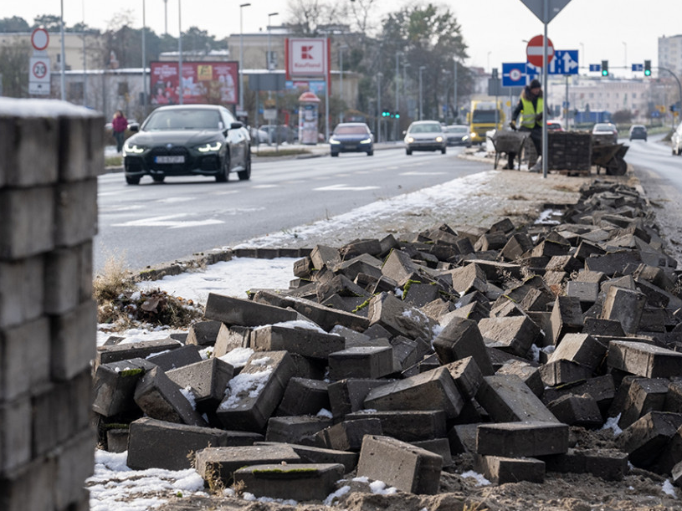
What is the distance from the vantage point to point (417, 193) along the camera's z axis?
1597 cm

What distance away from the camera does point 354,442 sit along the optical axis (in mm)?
3619

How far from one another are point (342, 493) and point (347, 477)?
6.7 inches

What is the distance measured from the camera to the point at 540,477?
3.48 meters

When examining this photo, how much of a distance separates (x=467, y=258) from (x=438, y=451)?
4375 mm

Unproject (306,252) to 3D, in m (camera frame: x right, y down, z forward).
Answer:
(-0.29, -0.03, 9.07)

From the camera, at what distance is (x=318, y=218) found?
12882 millimetres

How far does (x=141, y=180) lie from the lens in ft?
81.0

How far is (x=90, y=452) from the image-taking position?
1.90 m

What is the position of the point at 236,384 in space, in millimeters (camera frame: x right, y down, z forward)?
(-392, 484, 4013)

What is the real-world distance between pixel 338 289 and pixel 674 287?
2.35m

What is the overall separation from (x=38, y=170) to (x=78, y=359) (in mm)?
351

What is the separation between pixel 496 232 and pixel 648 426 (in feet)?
17.8

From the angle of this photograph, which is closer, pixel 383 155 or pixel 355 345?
pixel 355 345

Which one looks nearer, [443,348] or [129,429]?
[129,429]

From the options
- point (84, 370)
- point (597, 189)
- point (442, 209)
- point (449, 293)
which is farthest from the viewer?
point (597, 189)

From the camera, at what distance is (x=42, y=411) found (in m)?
1.71

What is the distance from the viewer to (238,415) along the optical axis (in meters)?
3.83

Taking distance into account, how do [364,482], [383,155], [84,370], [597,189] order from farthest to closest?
1. [383,155]
2. [597,189]
3. [364,482]
4. [84,370]

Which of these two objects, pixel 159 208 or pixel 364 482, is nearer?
pixel 364 482

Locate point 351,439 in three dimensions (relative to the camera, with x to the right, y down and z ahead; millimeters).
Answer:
(34, 626, 3623)

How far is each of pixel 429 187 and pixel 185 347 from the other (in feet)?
43.8

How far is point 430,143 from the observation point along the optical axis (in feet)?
160
